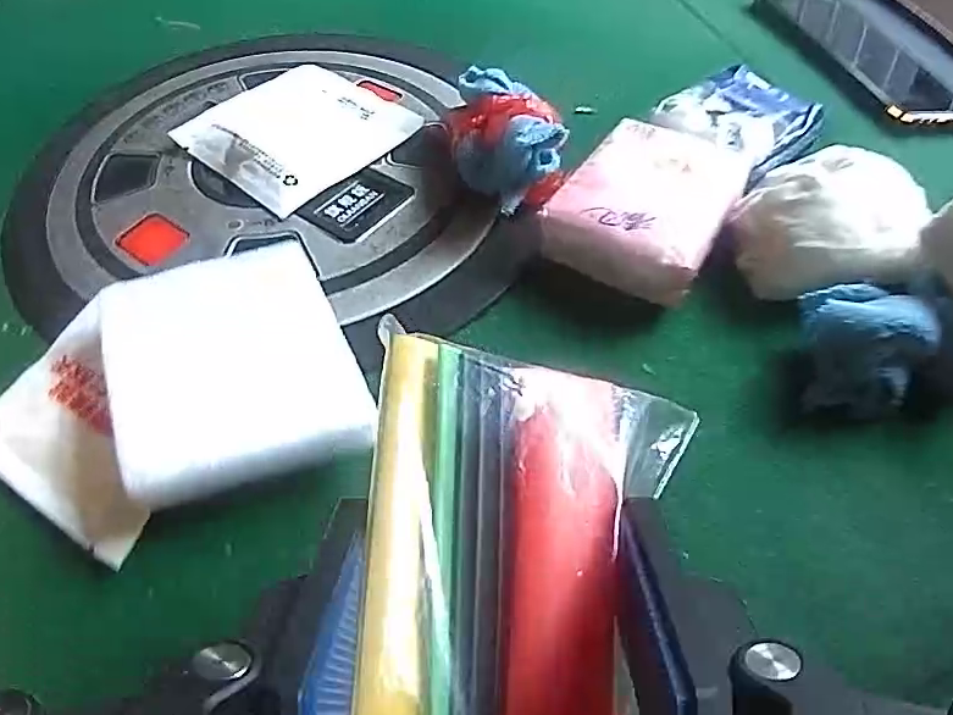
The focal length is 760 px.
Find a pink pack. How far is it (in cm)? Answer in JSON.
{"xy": [637, 215], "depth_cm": 25.3}
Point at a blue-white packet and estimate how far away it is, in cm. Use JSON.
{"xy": [738, 110], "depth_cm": 30.8}
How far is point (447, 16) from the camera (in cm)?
40.0
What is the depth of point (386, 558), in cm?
10.6
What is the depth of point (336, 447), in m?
0.193
